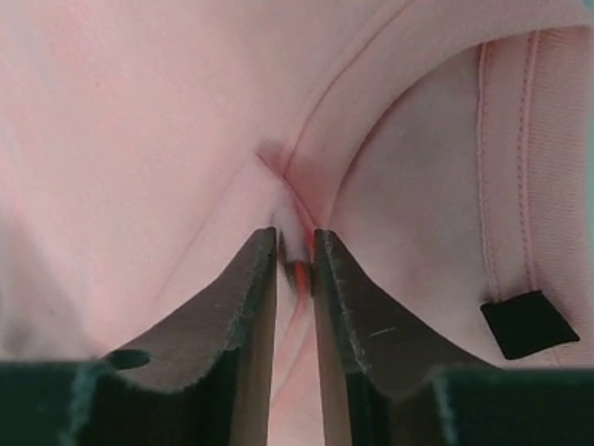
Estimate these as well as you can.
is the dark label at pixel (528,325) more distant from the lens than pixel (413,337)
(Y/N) Y
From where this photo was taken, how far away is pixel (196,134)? The depth is 0.175 m.
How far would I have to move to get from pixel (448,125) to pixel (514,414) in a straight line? Straight line: 0.105 m.
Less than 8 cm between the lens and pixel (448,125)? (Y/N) N
